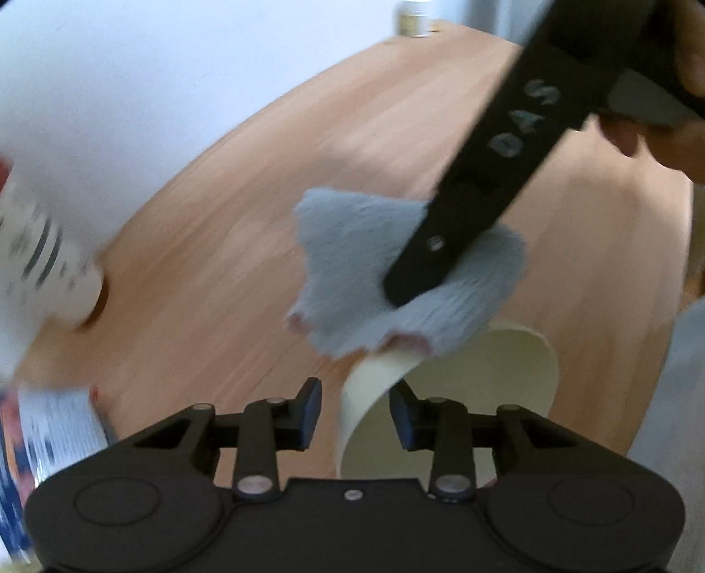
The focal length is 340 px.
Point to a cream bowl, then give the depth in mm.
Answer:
(505, 392), 157 mm

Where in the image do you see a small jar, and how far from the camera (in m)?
[413,14], 0.418 m

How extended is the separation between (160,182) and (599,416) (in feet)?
1.603

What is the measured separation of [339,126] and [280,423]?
1.086 ft

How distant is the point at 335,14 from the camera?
1.178ft

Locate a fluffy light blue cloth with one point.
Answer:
[355, 264]

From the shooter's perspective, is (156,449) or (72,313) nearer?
(156,449)

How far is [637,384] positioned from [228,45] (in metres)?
0.521

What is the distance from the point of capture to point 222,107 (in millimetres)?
342

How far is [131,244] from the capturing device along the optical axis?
1.026 ft

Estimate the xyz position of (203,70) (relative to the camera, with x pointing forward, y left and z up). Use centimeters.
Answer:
(29.1, 16.8, 24.4)

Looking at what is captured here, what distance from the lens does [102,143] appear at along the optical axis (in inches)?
9.84

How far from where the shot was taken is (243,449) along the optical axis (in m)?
0.069

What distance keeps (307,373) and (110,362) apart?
205mm

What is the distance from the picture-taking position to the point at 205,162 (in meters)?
0.348

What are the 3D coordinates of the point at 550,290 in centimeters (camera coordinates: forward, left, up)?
(22.8, -15.5, -0.2)

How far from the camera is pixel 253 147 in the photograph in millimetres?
345

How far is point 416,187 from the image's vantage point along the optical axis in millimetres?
286

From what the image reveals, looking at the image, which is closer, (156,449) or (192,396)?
(156,449)

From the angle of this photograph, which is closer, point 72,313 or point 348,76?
point 72,313
